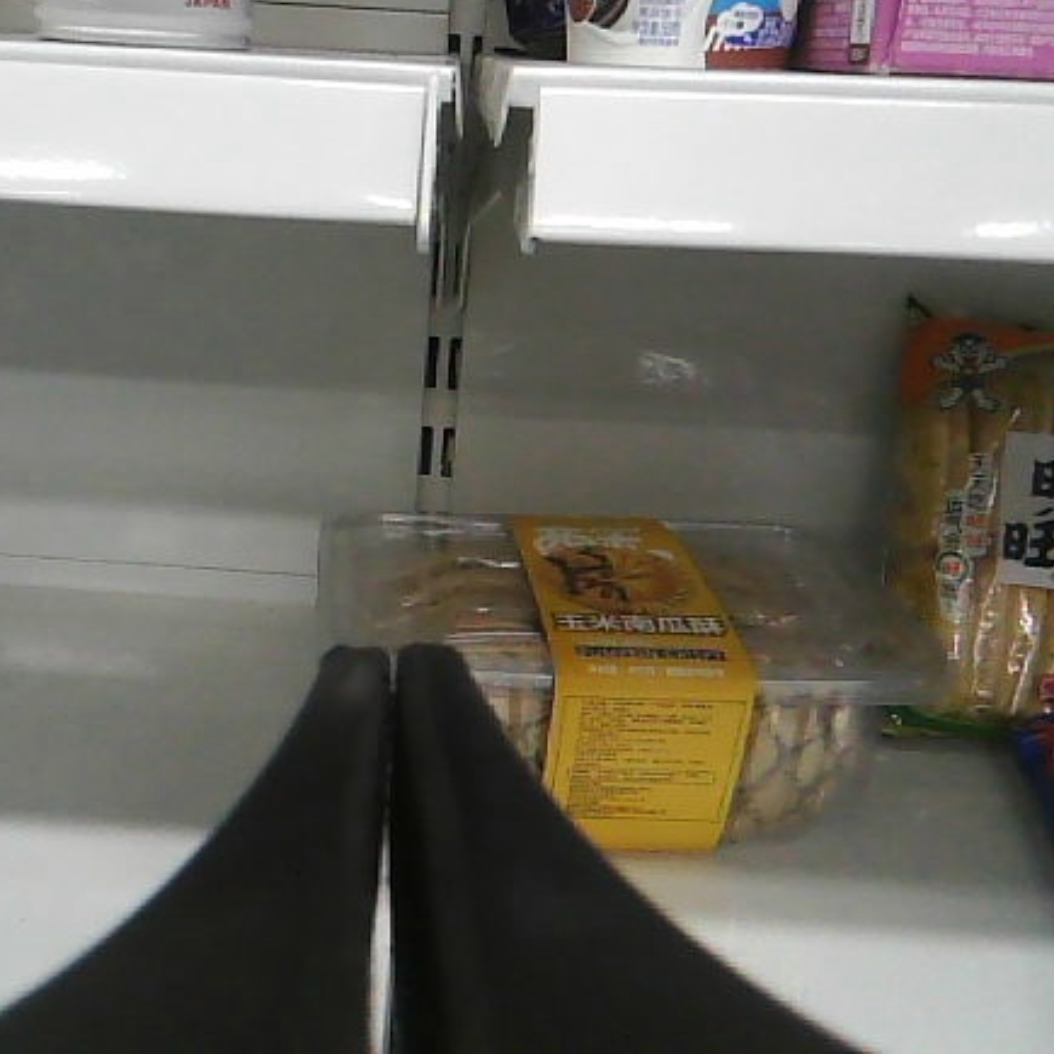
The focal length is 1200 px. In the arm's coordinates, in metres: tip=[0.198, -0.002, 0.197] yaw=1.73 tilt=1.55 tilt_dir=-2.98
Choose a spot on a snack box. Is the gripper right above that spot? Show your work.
Snack box: pixel (837, 648)
Going straight down, the gripper lands: below the picture
Error right in the picture ≈ 0.180 m
Error up in the picture ≈ 0.297 m
Picture right, in the arm's axes = (cos(yaw), sin(yaw)) = (cos(1.73), sin(1.73)) = (-0.159, 0.987)
Picture up, in the arm's axes = (-sin(yaw), cos(yaw)) = (-0.987, -0.159)
Move = error right × picture right + error up × picture up = 0.180 × (-0.159, 0.987) + 0.297 × (-0.987, -0.159) = (-0.322, 0.130) m
New position = tip + move = (0.198, -0.002) + (-0.322, 0.130) = (-0.124, 0.128) m
Distance to move = √((-0.322)² + 0.130²) = 0.347 m
Lined up (within 0.02 m)? 0.347 ≥ 0.02, so no
